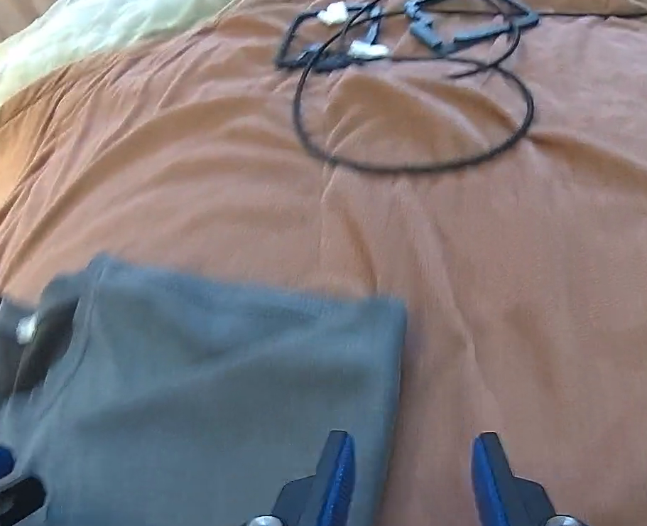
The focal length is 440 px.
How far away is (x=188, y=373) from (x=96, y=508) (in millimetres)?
78

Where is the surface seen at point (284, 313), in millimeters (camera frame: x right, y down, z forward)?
(-17, 21, 198)

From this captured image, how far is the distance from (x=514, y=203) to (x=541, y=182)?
0.83 inches

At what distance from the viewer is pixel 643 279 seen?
167 millimetres

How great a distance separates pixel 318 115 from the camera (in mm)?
282

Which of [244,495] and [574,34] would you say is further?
[574,34]

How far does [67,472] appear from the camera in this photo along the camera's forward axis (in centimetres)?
18.0

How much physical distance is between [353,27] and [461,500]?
35.4cm

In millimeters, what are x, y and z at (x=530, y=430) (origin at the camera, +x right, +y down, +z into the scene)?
(76, 62, 148)

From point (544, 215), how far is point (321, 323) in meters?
0.117

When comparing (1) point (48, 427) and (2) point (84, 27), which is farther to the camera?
(2) point (84, 27)

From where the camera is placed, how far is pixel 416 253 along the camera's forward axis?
204 mm

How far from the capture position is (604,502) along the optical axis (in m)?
0.123

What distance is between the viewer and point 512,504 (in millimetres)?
78

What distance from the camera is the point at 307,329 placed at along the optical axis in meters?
0.186

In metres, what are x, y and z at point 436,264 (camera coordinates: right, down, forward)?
(0.050, 0.000, 0.199)

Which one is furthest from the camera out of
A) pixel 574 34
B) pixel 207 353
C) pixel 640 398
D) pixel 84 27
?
pixel 84 27

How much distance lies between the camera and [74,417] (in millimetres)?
199

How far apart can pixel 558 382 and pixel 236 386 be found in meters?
0.131

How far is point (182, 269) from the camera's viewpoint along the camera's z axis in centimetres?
24.1

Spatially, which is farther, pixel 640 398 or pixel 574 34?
pixel 574 34

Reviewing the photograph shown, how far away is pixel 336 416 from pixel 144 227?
0.598 feet

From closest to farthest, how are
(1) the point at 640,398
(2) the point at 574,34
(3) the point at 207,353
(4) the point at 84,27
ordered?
1. (1) the point at 640,398
2. (3) the point at 207,353
3. (2) the point at 574,34
4. (4) the point at 84,27
